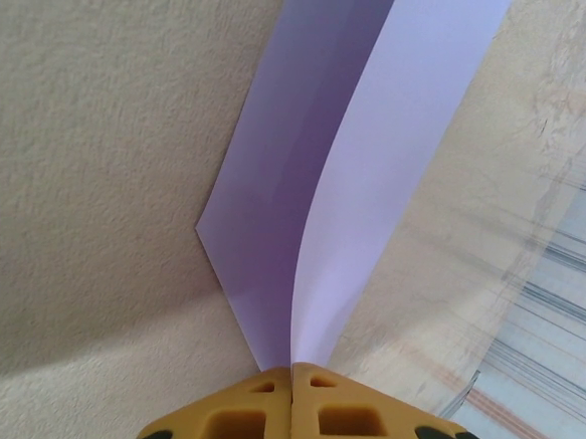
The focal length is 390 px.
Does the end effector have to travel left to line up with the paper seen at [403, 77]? No
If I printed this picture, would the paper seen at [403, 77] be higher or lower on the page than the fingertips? Higher
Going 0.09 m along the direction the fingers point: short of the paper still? No
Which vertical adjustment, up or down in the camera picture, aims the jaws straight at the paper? Up
